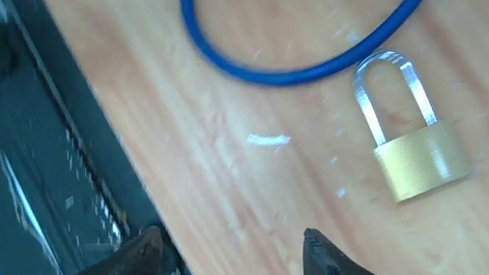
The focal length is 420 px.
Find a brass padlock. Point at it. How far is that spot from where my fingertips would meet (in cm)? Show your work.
Where the fingertips would meet: pixel (233, 239), depth ≈ 14.9 cm
Brass padlock: pixel (423, 162), depth ≈ 30.4 cm
Forward = object depth − fingertip depth = 30.4 − 14.9 = 15.5 cm
Right of the fingertips ≈ 13.3 cm
Down from the fingertips ≈ -3.6 cm
Distance = √(forward² + right² + down²) = √(15.5² + 13.3² + (-3.6)²) = 20.7 cm
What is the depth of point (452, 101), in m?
0.320
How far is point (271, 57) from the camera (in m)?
0.348
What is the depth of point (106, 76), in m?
0.371
